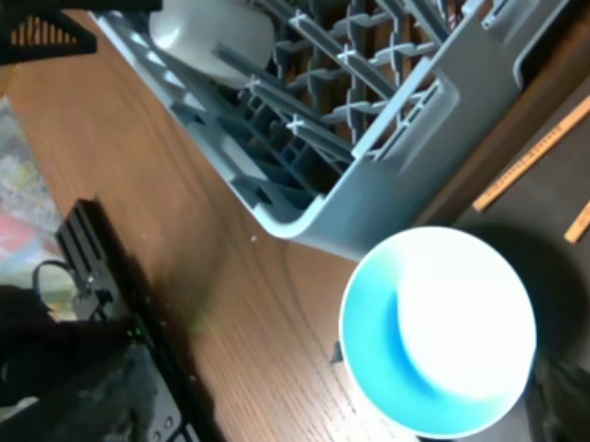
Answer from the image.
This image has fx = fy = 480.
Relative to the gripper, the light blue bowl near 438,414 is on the right.
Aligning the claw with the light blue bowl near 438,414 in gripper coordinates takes 2 inches right and 6 inches down.
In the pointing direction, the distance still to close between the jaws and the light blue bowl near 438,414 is 5 inches.
